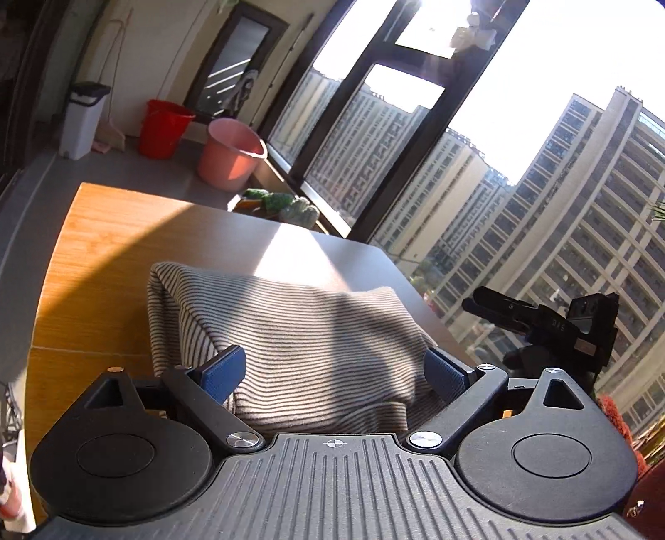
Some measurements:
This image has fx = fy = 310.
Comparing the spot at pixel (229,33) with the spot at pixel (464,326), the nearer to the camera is the spot at pixel (464,326).
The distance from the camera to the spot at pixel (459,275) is 1.141 m.
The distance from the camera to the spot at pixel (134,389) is 0.073 m.
